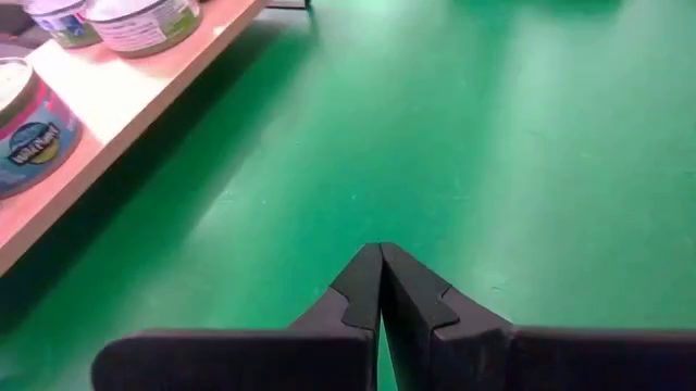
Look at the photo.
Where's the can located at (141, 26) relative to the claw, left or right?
The can located at (141, 26) is positioned to the gripper's left.

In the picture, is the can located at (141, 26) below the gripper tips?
No.

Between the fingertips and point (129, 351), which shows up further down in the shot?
In the shot, point (129, 351) appears further down.

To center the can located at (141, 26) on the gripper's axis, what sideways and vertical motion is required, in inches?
The alignment correction needed for the can located at (141, 26) in the end effector's frame is 6.6 in to the left and 3.4 in up.

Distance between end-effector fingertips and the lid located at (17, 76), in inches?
The distance from the fingertips to the lid located at (17, 76) is 9.6 in.

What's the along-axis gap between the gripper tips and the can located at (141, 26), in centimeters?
Projected onto the approach axis, the distance from the fingertips to the can located at (141, 26) comes to 19.3 cm.

